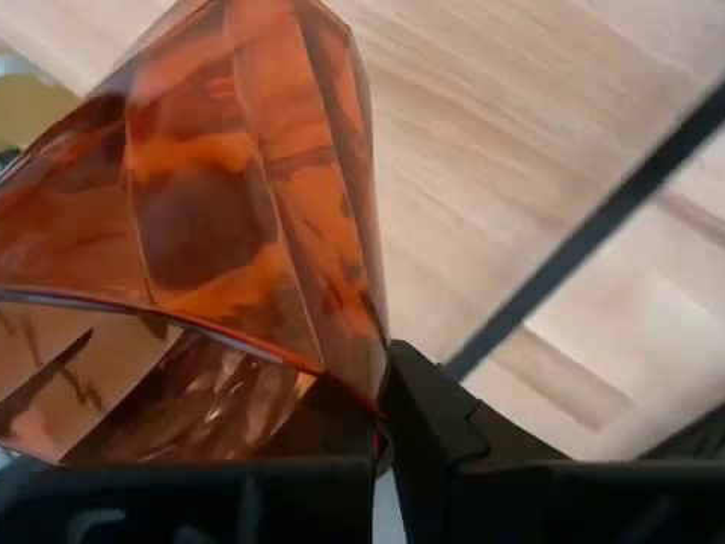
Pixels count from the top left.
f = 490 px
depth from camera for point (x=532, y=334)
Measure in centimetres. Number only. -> 41.2
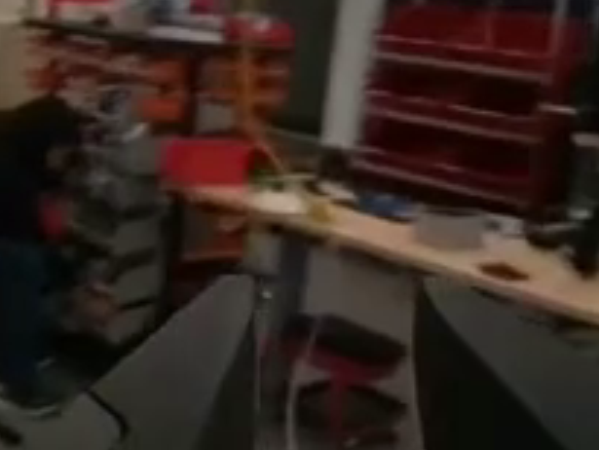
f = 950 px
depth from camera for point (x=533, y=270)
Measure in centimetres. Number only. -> 269.8
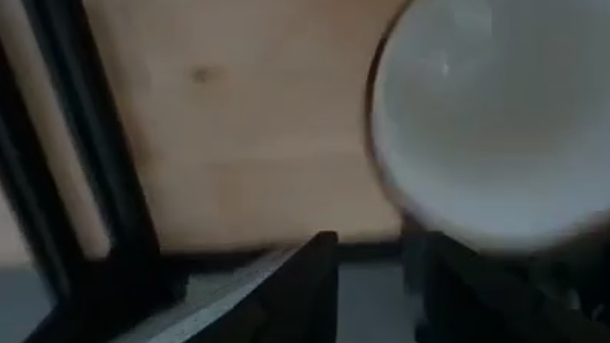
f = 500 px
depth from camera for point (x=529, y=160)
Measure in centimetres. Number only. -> 15.4
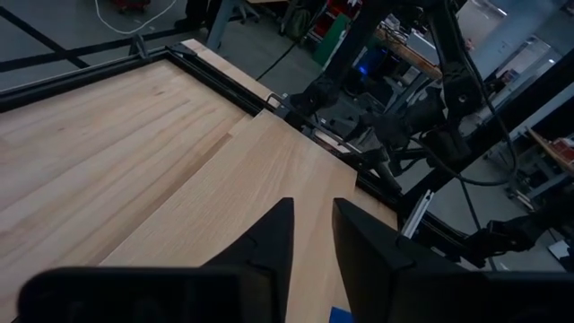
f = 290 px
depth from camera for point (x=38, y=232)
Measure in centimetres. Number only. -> 33.8
